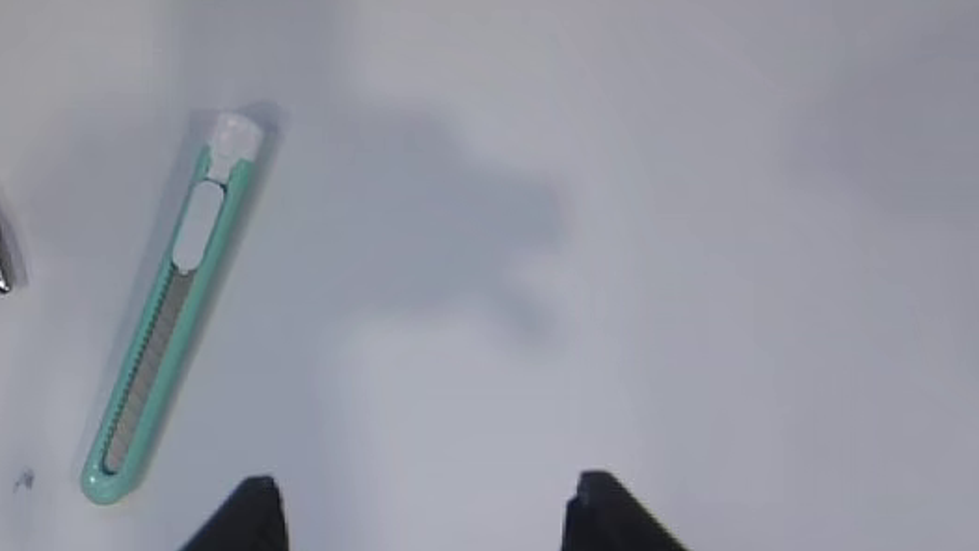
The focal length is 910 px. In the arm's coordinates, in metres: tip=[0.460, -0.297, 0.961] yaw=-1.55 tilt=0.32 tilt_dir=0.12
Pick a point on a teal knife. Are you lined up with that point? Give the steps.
Teal knife: at (175, 335)
Where the gripper would land: (429, 329)
Offset right in the image ≈ -0.079 m
Offset up in the image ≈ 0.000 m
Image right, in the arm's axes = (cos(yaw), sin(yaw)) = (cos(-1.55), sin(-1.55)) = (0.021, -1.000)
Image up, in the arm's axes = (-sin(yaw), cos(yaw)) = (1.000, 0.021)
Move = offset right × image right + offset up × image up = -0.079 × (0.021, -1.000) + 0.000 × (1.000, 0.021) = (-0.002, 0.079) m
Goal = tip + move = (0.460, -0.297) + (-0.002, 0.079) = (0.458, -0.218) m
Distance to move = √((-0.002)² + 0.079²) = 0.079 m
Lined up (within 0.02 m)? 0.079 ≥ 0.02, so no
